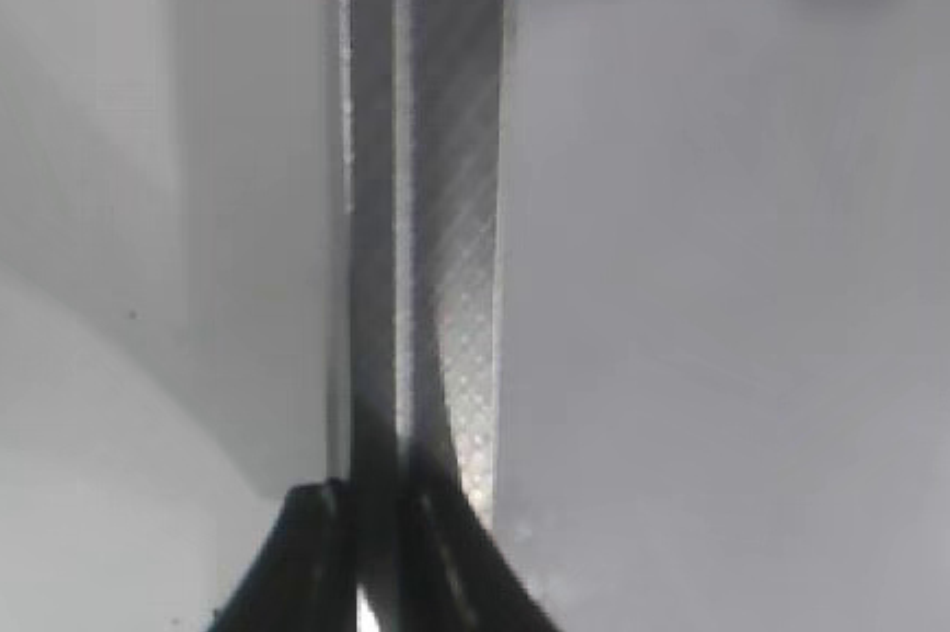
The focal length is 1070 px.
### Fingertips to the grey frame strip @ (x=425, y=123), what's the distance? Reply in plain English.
The grey frame strip @ (x=425, y=123) is located 5.3 cm from the end effector's fingertips.

